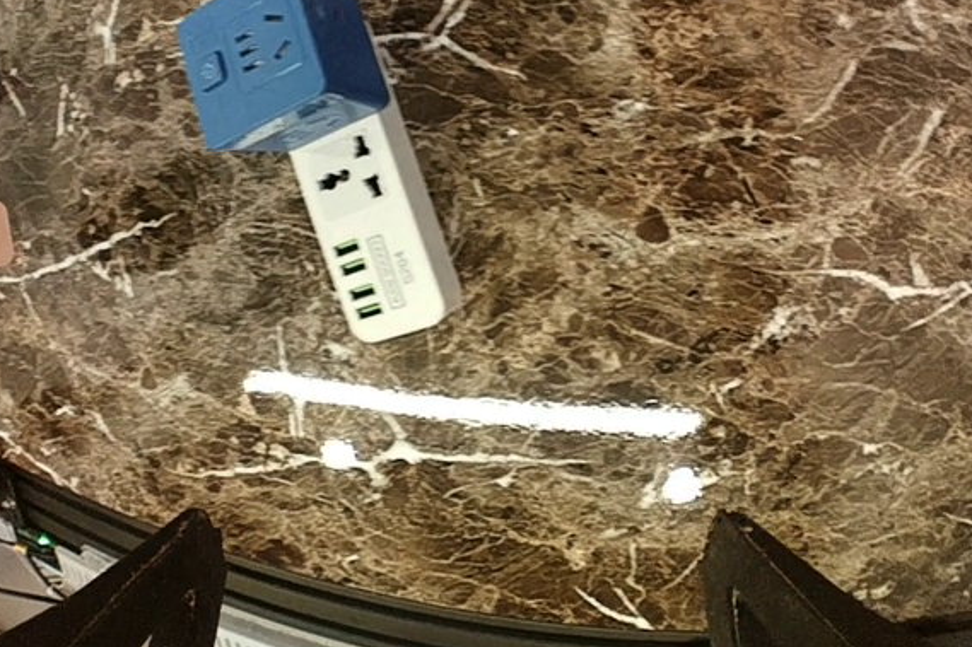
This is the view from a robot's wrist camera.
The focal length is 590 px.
- Which thirds line could the blue cube socket reach without crossing the centre of the frame: left or right?
[A] right [B] left
- B
- If this image loads line by line from the bottom up, which of the blue cube socket or the white power strip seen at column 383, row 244 appears on screen first?
[A] the blue cube socket [B] the white power strip
- B
- Which sideways direction, left or right, would bring the gripper nearer to the blue cube socket as the camera sees it?
[A] right [B] left
- B
